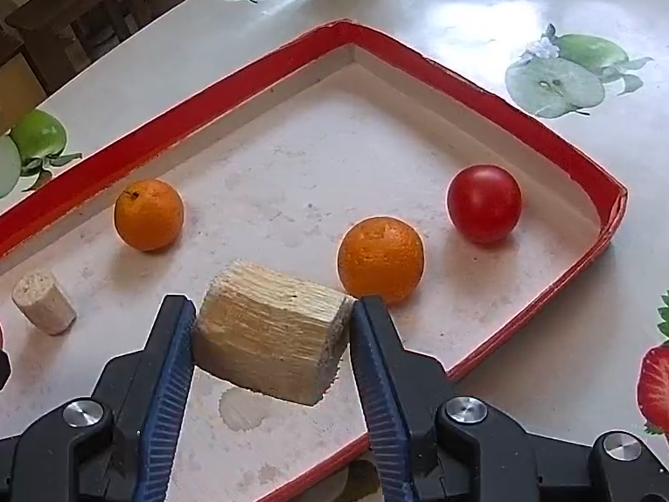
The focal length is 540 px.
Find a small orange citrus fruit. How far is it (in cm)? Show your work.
Location: (379, 254)
Edge pixels: (338, 249), (424, 268)
Size in pixels = sqrt((424 - 338)^2 + (268 - 249)^2) = 88 px
Real size: about 3.3 cm
Distance = focal length * real size / size in pixels = 540 * 3.3 / 88 = 20.2 cm
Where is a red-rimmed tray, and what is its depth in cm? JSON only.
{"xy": [340, 128], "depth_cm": 29.2}
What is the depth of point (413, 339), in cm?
19.6
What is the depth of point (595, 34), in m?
0.296
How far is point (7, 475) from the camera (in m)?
0.066
